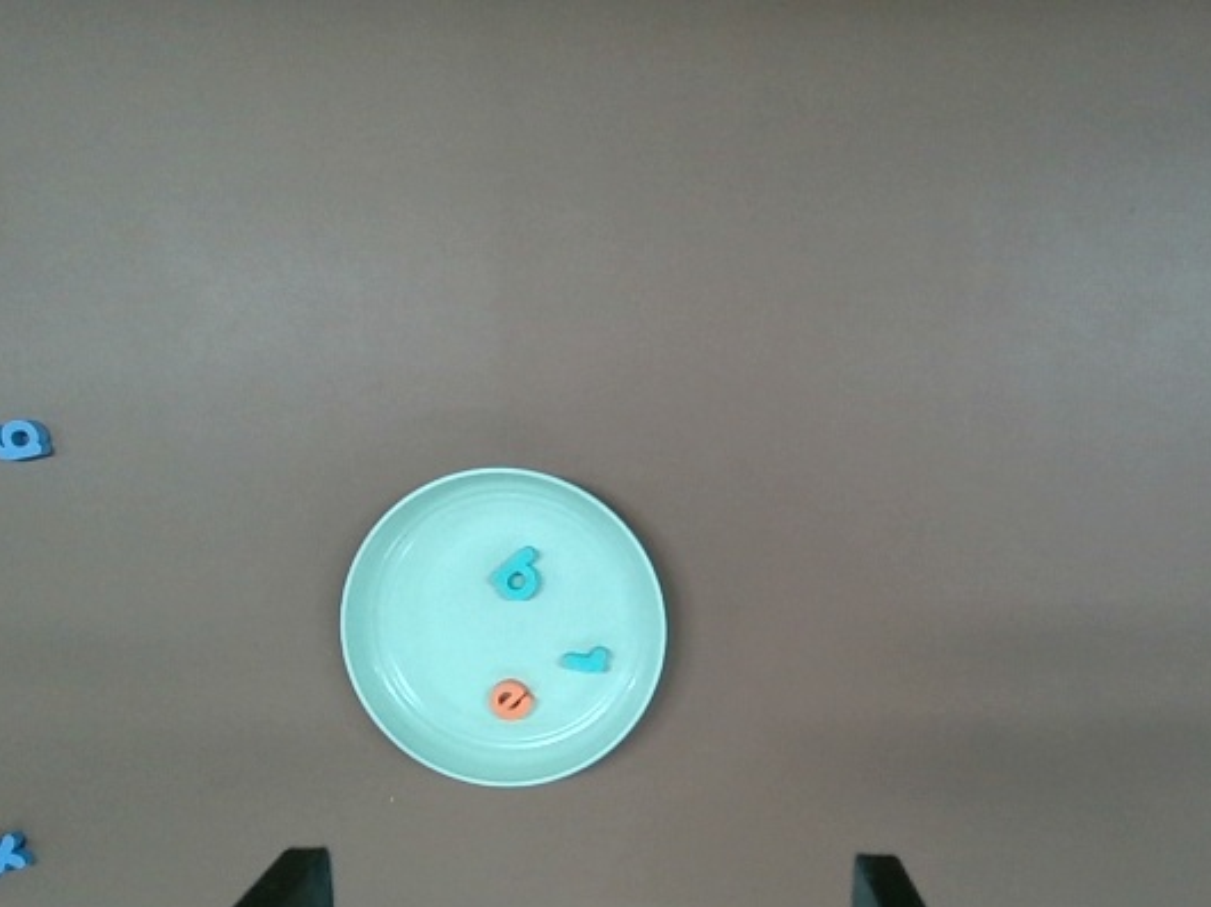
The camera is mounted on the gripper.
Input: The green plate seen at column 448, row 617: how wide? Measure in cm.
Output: The real width of the green plate seen at column 448, row 617 is roughly 19.9 centimeters.
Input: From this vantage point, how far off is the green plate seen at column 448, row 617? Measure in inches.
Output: Measured from the camera, the green plate seen at column 448, row 617 is 21.9 inches away.
